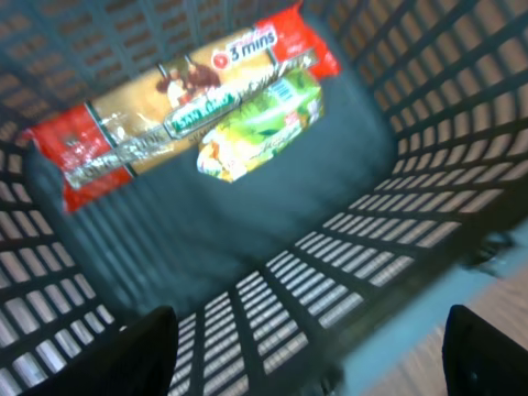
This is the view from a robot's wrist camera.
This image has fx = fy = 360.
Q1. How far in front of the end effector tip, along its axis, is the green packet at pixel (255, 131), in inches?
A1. 10.6in.

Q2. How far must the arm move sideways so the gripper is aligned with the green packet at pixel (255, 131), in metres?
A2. 0.047m to the left.

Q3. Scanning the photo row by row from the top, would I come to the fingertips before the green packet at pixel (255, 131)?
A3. No.

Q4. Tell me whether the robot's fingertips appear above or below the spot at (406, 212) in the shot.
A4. Below.

